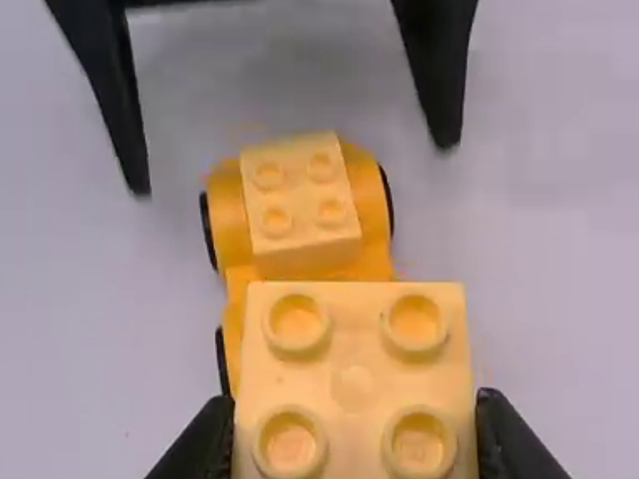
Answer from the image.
Q1. Does the camera see point <284, 234> at a greater distance than point <634, 321>? Answer yes or no.
A1. no

Q2. Does the camera see point <50, 74> at a greater distance than point <217, 281>? Answer yes or no.
A2. yes

Q3. What's the depth to point <174, 55>? Give it in meters.
A3. 0.27

Q4. Point <39, 107> — depth? Give it in meters.
A4. 0.26

Q5. Estimate depth: point <30, 164>. Give it in meters.
A5. 0.25

